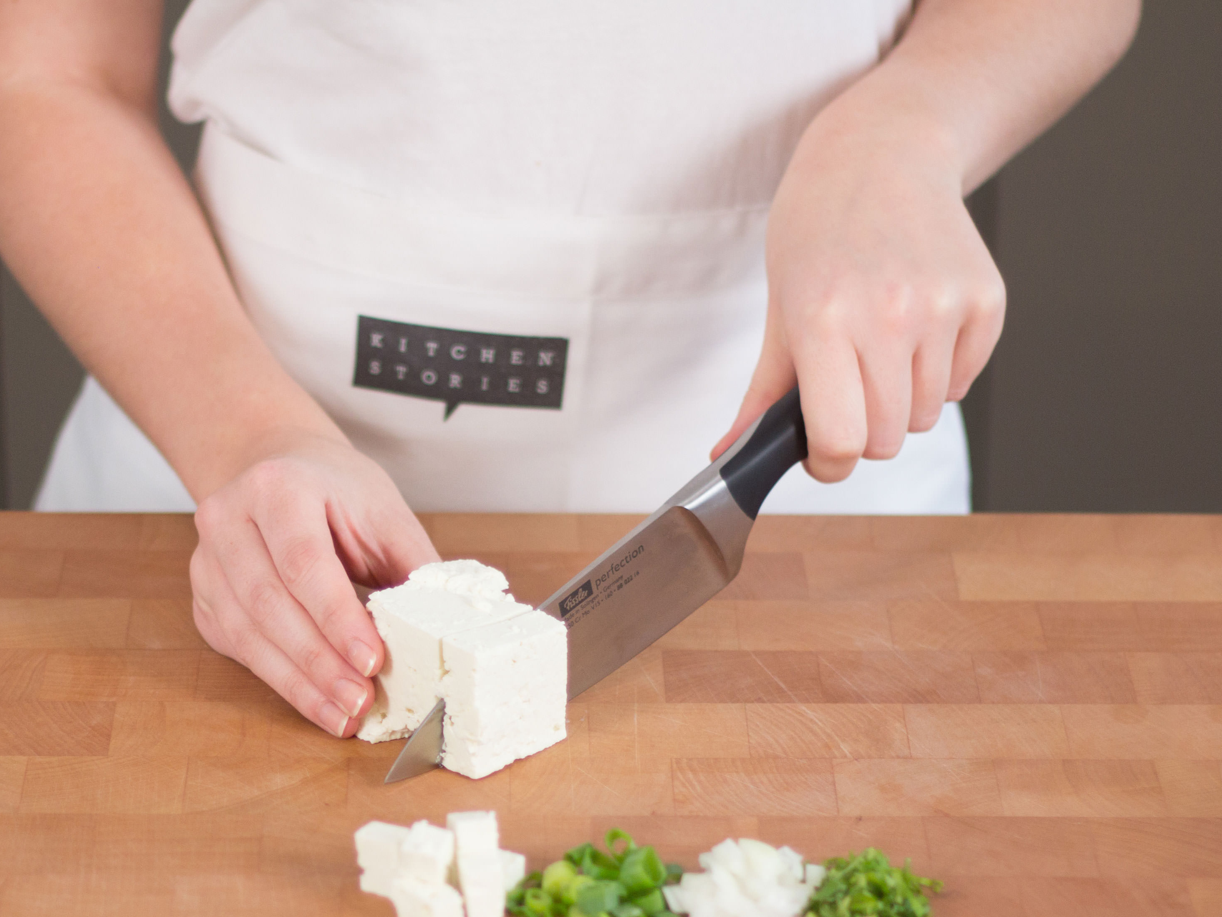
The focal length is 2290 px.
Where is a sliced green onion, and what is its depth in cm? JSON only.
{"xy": [599, 891], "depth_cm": 79.8}
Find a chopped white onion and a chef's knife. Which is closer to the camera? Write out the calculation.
Chopped white onion: pixel (747, 894), depth ~ 80.6 cm
Chef's knife: pixel (654, 567), depth ~ 92.7 cm
Comparison: 80.6 < 92.7
Closer: chopped white onion
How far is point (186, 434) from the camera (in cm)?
100.4
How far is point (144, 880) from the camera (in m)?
0.825
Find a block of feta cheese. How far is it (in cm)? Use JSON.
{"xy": [468, 668], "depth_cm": 85.7}
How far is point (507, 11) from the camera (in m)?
1.042
